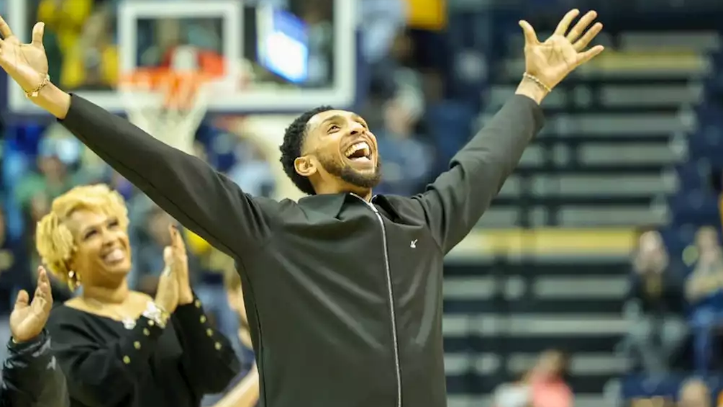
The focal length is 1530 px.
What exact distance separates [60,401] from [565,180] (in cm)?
1091

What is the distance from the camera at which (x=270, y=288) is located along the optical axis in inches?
162

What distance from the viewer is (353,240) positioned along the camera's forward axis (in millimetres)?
4169

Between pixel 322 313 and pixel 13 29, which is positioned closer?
pixel 322 313

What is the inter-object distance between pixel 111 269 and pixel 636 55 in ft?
38.1

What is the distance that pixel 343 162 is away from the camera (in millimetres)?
4339

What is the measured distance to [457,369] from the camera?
44.3 feet

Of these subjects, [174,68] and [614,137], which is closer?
[174,68]

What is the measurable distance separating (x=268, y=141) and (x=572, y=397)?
3.82 m

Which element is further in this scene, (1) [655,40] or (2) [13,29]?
(1) [655,40]

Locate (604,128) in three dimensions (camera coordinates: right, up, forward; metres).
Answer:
(2.47, 0.76, 15.57)

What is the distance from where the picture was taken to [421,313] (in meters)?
4.18

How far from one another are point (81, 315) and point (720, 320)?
7.78 m

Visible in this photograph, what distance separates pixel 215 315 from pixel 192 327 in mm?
5685

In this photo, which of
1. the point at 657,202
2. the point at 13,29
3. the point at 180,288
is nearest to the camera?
the point at 180,288

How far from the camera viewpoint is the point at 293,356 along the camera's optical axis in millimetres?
4069

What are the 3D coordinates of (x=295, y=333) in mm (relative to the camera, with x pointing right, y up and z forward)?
(-176, -345, 4081)

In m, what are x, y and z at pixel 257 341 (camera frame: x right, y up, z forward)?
(-0.28, -0.38, 4.18)

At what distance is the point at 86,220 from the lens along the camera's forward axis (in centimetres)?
536

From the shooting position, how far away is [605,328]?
45.5 feet

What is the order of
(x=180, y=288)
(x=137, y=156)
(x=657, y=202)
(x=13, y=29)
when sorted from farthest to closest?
(x=657, y=202)
(x=13, y=29)
(x=180, y=288)
(x=137, y=156)

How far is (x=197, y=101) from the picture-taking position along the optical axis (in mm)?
11361

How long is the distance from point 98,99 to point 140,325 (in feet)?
22.0
